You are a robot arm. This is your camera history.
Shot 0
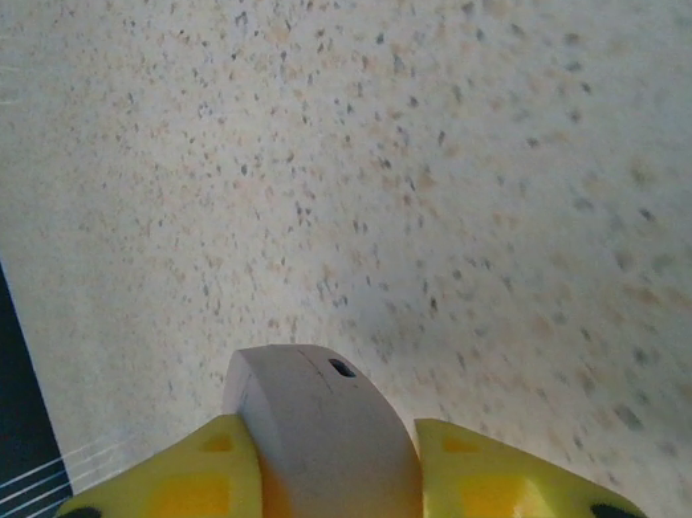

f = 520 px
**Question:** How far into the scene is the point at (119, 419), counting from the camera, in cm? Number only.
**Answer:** 35.6

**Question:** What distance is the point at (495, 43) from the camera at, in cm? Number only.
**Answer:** 9.3

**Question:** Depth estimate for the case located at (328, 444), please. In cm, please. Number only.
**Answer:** 7.8

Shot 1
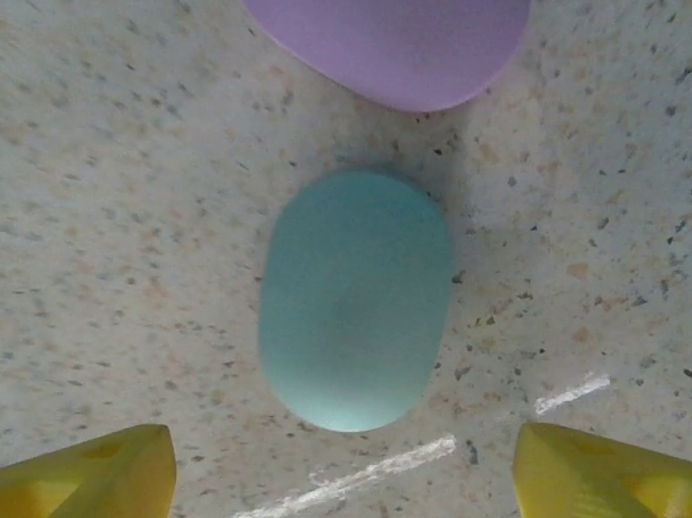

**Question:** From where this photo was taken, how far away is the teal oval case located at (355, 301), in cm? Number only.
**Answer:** 10.8

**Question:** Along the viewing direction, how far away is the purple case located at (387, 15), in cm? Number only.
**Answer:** 9.5

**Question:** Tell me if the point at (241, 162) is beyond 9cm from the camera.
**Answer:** Yes

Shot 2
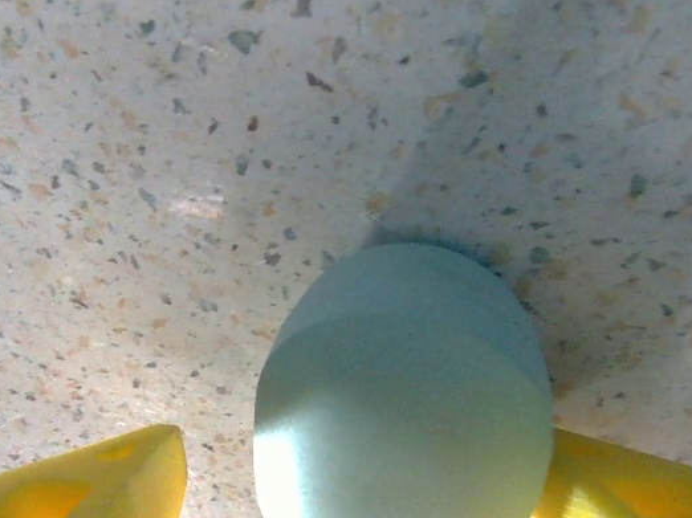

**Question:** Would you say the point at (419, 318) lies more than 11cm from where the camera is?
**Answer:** No

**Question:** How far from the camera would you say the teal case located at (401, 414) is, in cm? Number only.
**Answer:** 6.6

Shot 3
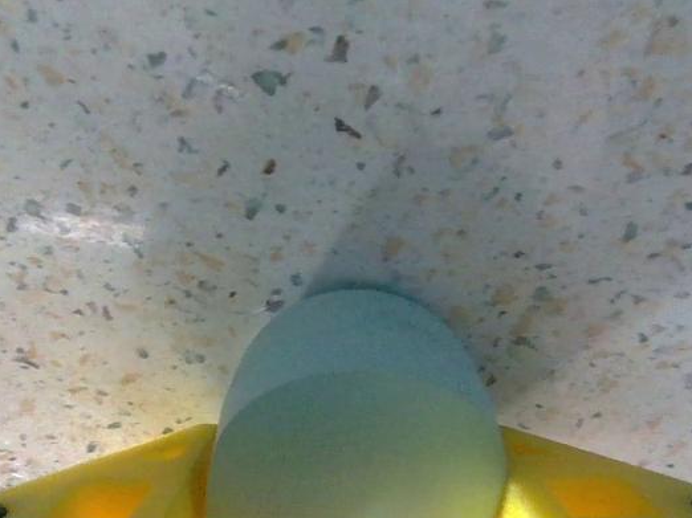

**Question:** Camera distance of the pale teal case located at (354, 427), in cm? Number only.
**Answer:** 6.7

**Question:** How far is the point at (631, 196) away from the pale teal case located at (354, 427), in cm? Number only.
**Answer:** 5.2

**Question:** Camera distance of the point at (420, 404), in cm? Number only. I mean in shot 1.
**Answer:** 14.1

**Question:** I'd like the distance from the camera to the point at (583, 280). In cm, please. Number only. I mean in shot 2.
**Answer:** 7.8

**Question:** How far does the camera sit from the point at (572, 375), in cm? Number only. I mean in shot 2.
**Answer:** 8.7

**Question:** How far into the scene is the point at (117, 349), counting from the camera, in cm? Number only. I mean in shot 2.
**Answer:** 10.9

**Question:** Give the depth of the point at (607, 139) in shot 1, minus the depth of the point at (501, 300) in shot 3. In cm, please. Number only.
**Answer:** 3.6

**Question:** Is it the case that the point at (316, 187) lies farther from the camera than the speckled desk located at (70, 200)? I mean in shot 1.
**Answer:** No

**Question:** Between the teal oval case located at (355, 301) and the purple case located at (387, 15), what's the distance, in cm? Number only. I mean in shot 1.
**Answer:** 5.5

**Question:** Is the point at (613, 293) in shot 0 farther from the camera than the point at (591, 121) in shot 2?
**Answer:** Yes

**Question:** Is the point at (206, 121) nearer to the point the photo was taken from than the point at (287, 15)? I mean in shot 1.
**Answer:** No

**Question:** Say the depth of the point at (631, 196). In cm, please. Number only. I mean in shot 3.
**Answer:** 7.6

